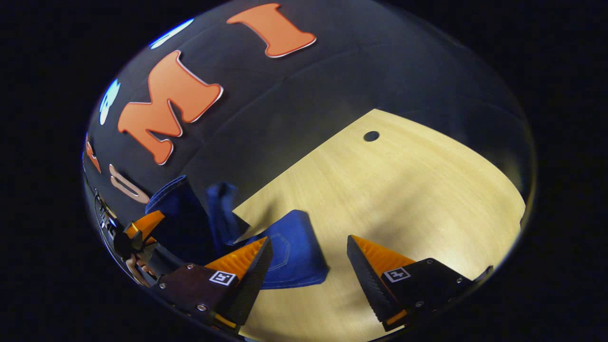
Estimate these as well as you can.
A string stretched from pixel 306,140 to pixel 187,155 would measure 43.7 cm.
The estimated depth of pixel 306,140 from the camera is 54.6 cm.
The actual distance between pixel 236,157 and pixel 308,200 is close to 30.1 cm.
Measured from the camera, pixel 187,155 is 40.4 cm away.
